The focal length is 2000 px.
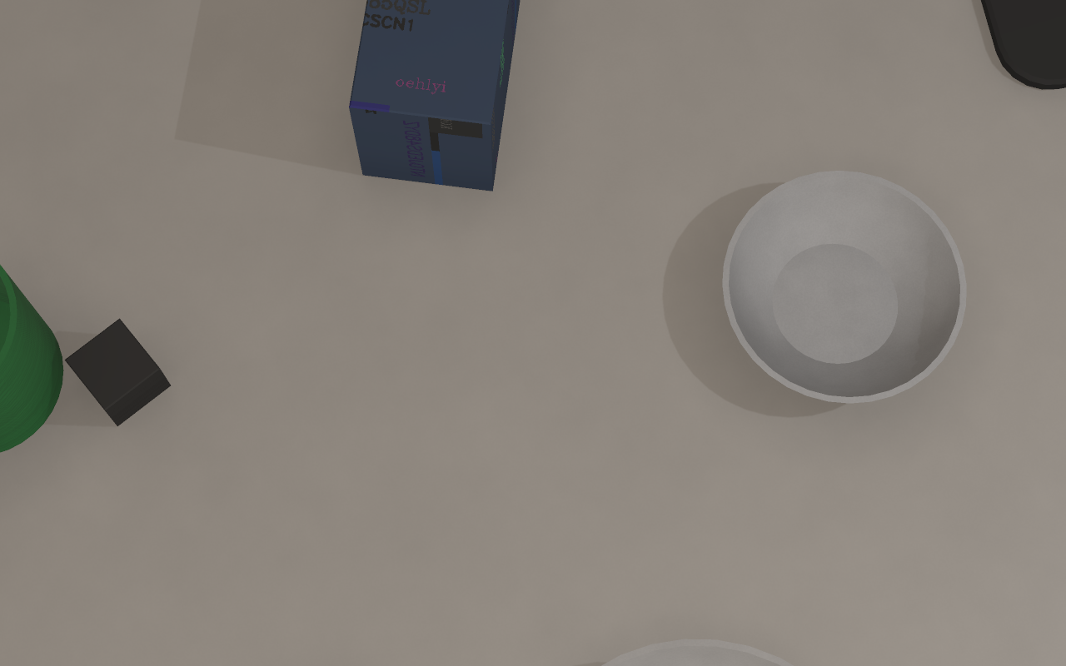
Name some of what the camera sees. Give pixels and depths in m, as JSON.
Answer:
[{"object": "cube", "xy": [118, 372], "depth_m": 0.931}]

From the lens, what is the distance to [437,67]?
915 millimetres

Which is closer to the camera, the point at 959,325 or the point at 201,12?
the point at 959,325

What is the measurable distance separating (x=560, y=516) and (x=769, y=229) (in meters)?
0.171

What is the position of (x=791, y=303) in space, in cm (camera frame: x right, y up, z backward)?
(12.5, 1.4, -97.2)

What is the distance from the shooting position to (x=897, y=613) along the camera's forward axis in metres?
0.934

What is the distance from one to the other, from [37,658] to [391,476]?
0.183 meters

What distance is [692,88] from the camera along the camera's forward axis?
100.8 centimetres

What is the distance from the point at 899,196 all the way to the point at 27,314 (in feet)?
1.347

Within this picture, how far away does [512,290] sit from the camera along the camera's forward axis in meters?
0.977

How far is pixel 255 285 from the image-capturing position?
0.977 m

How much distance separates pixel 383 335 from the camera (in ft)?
3.183

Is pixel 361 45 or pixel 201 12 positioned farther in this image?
pixel 201 12

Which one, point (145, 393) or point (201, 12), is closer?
point (145, 393)

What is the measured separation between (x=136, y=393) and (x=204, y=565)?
0.087 meters

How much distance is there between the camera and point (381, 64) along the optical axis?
3.003 ft

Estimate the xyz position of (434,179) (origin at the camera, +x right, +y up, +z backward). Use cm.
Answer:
(-4.9, 7.6, -98.5)

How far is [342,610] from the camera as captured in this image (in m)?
0.932
